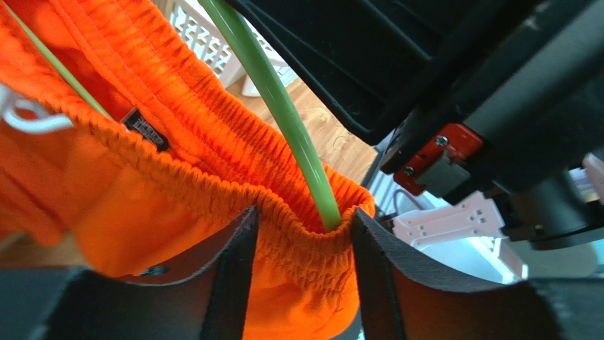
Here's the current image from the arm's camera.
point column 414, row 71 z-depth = 0.08 metres
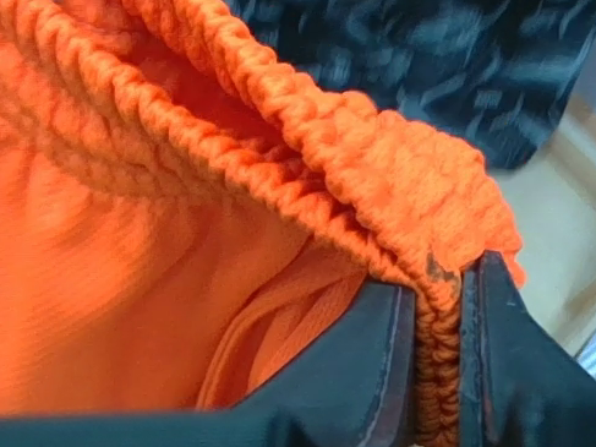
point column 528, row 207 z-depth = 0.79 metres
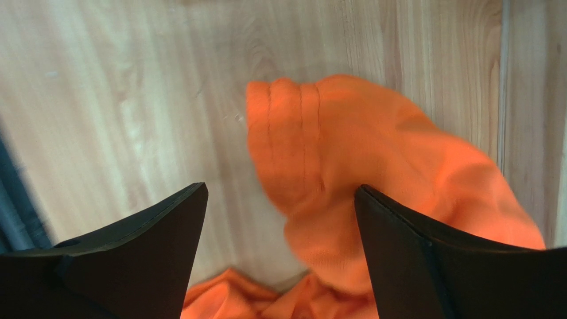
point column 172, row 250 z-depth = 0.11 metres
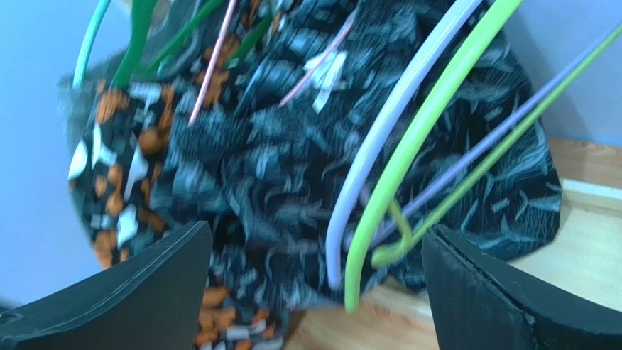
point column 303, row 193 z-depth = 0.51 metres
